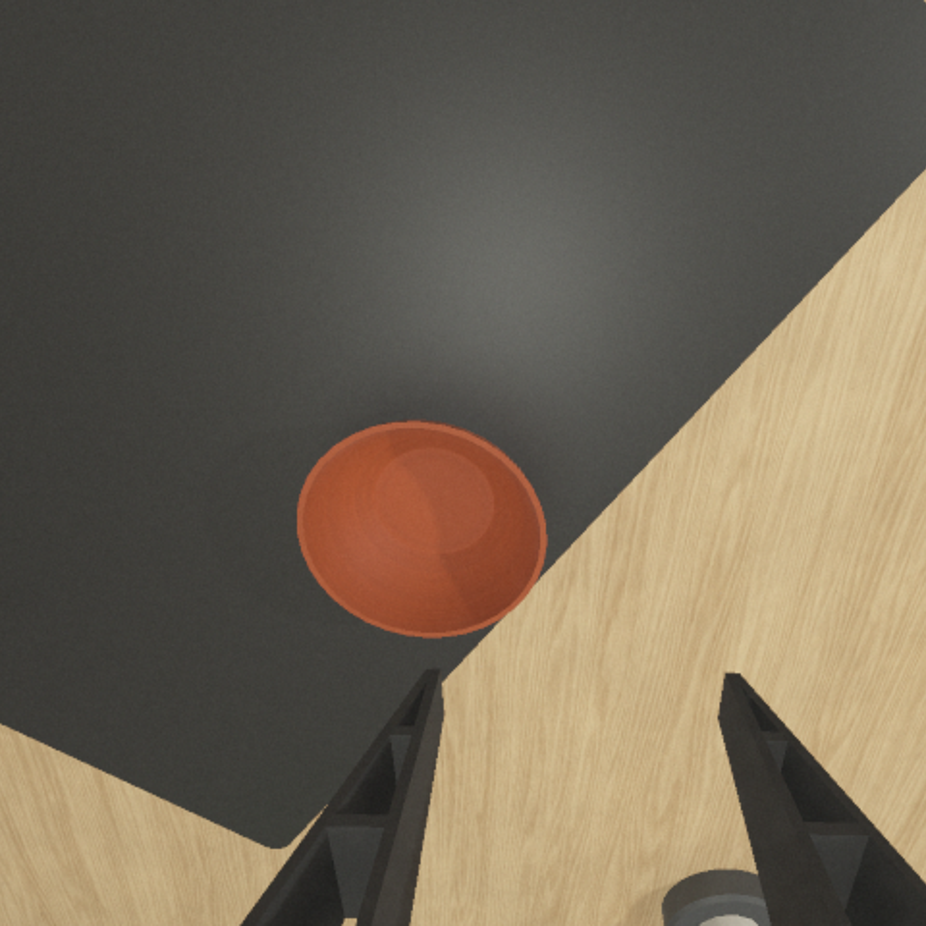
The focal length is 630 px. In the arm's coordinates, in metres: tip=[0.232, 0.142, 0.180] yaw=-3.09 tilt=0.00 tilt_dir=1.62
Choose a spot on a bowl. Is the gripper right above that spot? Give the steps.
Bowl: pixel (421, 529)
Where the gripper would land: (564, 419)
Gap right in the picture ~ -0.076 m
Gap up in the picture ~ -0.063 m
Picture right, in the arm's axes = (cos(yaw), sin(yaw)) = (cos(-3.09), sin(-3.09)) = (-0.999, -0.052)
Picture up, in the arm's axes = (-sin(yaw), cos(yaw)) = (0.052, -0.999)
Move = gap right * picture right + gap up * picture up = -0.076 * (-0.999, -0.052) + (-0.063) * (0.052, -0.999) = (0.073, 0.067) m
New position = tip + move = (0.232, 0.142) + (0.073, 0.067) = (0.305, 0.209) m
Distance to move = sqrt(0.073**2 + 0.067**2) = 0.099 m
Lined up (within 0.02 m)? 0.099 >= 0.02, so no
